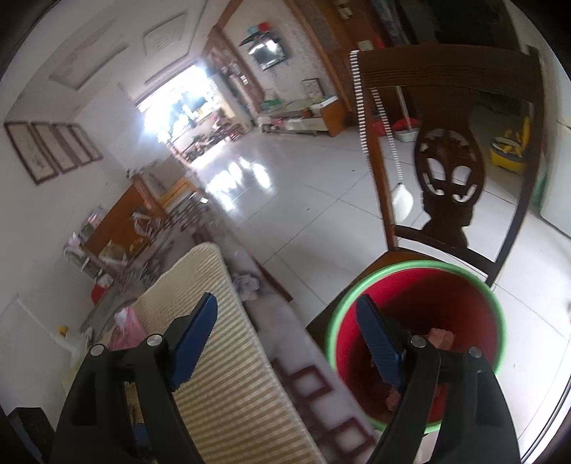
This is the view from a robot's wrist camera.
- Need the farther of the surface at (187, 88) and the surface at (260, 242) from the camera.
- The surface at (187, 88) is deeper.
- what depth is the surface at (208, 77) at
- Maybe 366 cm.
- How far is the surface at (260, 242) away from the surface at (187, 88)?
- It comes to 458 cm.
